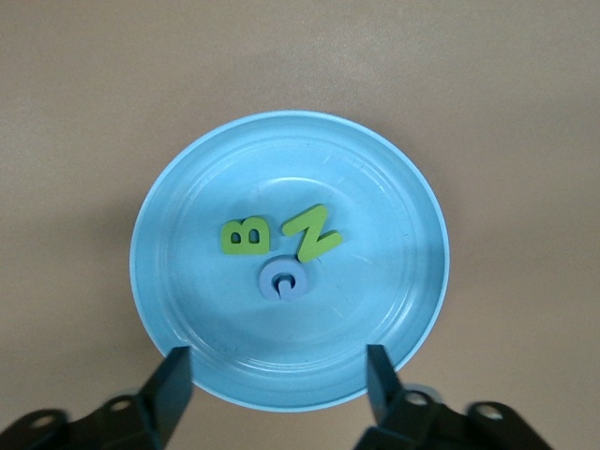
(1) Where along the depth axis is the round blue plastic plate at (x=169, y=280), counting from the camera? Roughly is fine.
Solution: 0.23 meters
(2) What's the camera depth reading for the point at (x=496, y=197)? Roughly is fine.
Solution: 0.25 meters
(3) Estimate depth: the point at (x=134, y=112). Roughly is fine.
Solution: 0.22 meters
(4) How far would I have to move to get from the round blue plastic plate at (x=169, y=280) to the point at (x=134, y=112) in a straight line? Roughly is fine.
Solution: 0.11 meters
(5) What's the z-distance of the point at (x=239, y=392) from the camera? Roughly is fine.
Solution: 0.25 meters
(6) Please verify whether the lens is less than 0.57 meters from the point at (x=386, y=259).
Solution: Yes
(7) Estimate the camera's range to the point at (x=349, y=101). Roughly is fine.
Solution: 0.23 meters
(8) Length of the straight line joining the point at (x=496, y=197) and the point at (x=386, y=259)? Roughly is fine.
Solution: 0.09 meters
